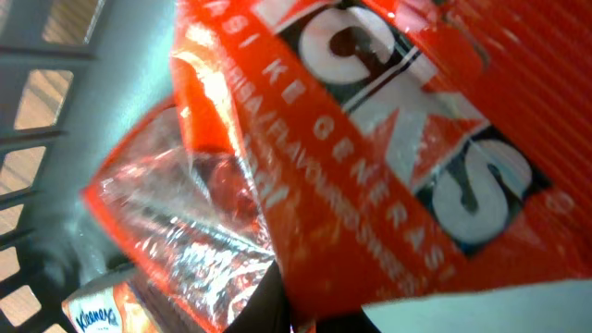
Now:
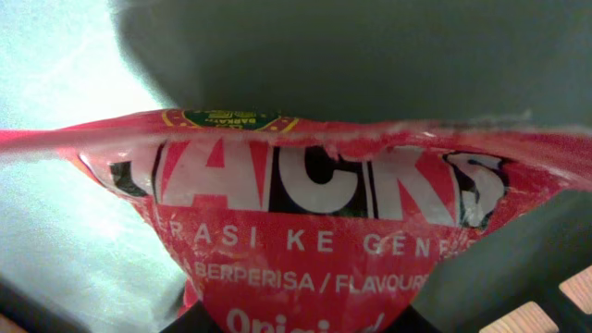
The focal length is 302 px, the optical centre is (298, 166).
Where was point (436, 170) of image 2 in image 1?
moved
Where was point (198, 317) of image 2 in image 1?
on the gripper
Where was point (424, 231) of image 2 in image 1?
moved
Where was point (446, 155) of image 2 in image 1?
on the gripper
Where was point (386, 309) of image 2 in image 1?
on the gripper
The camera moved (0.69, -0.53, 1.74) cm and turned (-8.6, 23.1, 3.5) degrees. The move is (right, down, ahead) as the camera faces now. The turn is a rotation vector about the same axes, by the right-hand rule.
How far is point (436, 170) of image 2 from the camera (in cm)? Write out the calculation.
In image 1: it moved, so can't triangulate
Depth by eye ≈ 7.1 cm
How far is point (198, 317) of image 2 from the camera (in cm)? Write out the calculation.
In image 1: it moves with the camera, so can't triangulate
Depth by eye ≈ 5.9 cm
